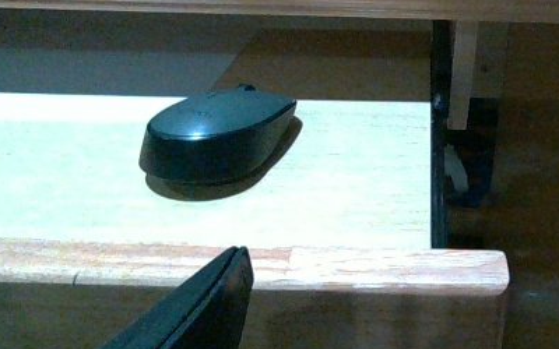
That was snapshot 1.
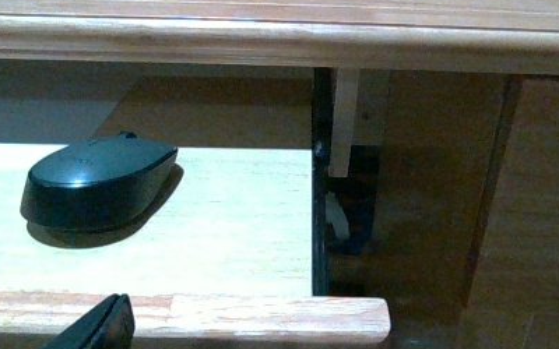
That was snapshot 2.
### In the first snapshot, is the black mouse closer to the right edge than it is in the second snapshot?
Yes.

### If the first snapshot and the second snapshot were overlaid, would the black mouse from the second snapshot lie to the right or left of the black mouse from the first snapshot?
Left.

